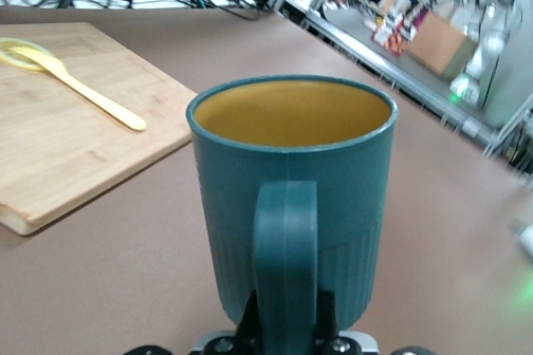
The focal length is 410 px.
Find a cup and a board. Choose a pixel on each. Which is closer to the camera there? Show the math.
Cup: at (294, 188), depth ≈ 12.5 cm
Board: at (38, 144), depth ≈ 34.7 cm
Comparison: 12.5 < 34.7
Closer to the camera: cup
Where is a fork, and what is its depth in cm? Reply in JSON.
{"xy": [106, 104], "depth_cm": 43.5}
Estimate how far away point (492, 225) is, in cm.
88.5
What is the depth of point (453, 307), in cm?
52.6
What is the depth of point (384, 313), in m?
0.44
